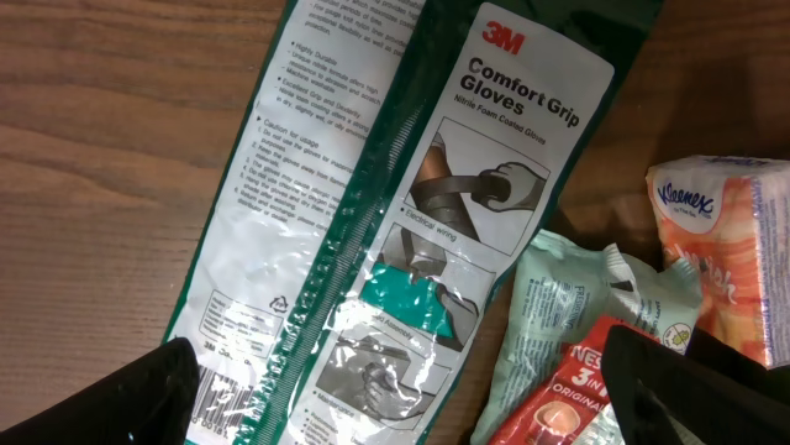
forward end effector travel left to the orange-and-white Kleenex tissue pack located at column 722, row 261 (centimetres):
6
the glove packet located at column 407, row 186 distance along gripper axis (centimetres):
9
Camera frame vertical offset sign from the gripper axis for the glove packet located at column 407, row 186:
up
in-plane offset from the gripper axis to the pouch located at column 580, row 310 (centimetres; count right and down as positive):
+8, +3
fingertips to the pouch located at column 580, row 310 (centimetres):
11
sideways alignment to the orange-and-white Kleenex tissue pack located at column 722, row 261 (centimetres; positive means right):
+12
